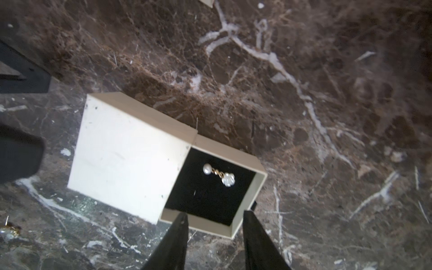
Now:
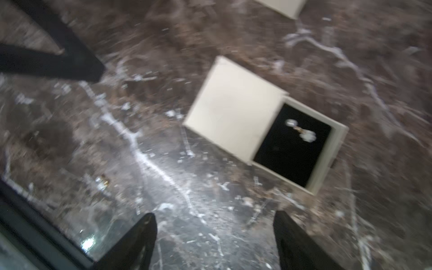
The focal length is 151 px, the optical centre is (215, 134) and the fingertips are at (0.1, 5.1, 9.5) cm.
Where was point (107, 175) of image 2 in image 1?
[14, 223]
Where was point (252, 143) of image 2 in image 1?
[158, 204]
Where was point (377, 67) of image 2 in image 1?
[320, 80]
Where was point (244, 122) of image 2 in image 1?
[143, 183]
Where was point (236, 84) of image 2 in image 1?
[122, 136]
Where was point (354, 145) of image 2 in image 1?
[285, 172]
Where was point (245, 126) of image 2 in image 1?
[146, 187]
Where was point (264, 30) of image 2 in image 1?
[170, 26]
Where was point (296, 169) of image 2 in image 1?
[218, 210]
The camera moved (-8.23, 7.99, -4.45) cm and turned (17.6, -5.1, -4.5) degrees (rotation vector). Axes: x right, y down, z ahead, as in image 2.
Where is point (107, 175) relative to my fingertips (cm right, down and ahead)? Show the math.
Match in image 1: (14, 223)
Lens distortion: small
With the camera's turn undone = (14, 223) rotated by (-17.6, 5.1, 4.5) degrees = (-2, 264)
Parallax in x = -2 - 107 = -109 px
Pixels from centre = -2 - 215 = -217 px
Depth = (focal length * move right - pixels from centre * move ahead) / parallax = (151 * (-8.23) - (-217) * (-4.45)) / (-109) = (-1242.73 - 965.65) / (-109) = -2208.38 / (-109) = 20.3 cm
Right of the camera ~ -14.6 cm
Down from the camera ~ 5.2 cm
From the fingertips = (right, down, depth) - fingertips = (-14.6, 5.2, 20.3) - (0.1, 5.1, 9.5) = (-14.7, 0.1, 10.8) cm
Would the fingertips close on that exact spot? no
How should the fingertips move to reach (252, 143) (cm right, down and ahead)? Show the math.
Match in image 1: (158, 204)
Lens distortion: small
With the camera's turn undone = (158, 204) rotated by (-17.6, 5.1, 4.5) degrees = (154, 262)
Parallax in y = 262 - 143 = 119 px
Pixels from centre = 262 - 134 = 128 px
Depth = (focal length * move down - pixels from centre * move ahead) / parallax = (151 * 7.99 - 128 * (-4.45)) / 119 = (1206.49 - (-569.6)) / 119 = 1776.09 / 119 = 14.9 cm
Right of the camera = (x - centre x) * depth / focal length = (252 - 215) * 14.9 / 151 = 3.7 cm
Down from the camera = (y - centre y) * depth / focal length = (143 - 134) * 14.9 / 151 = 0.9 cm
From the fingertips = (right, down, depth) - fingertips = (3.7, 0.9, 14.9) - (0.1, 5.1, 9.5) = (3.6, -4.2, 5.4) cm
Would the fingertips close on that exact spot? no
